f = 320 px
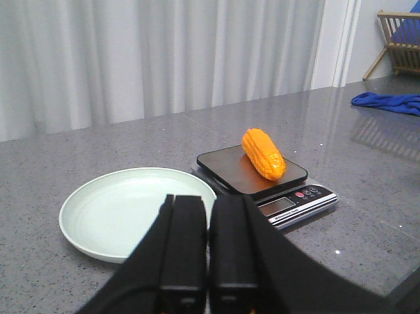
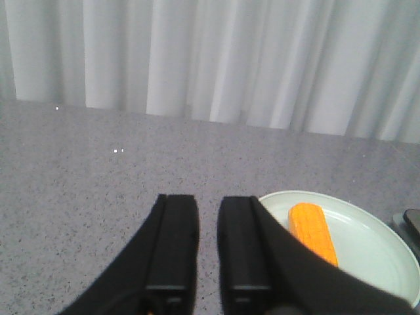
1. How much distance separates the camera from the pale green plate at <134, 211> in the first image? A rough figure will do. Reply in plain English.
Maybe 18 inches.
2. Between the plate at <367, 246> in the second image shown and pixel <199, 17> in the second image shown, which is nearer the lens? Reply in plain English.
It looks like the plate at <367, 246> in the second image shown is nearer.
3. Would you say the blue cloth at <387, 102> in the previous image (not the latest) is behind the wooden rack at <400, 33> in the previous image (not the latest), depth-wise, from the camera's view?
nope
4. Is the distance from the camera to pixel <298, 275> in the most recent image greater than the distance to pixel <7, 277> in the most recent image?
nope
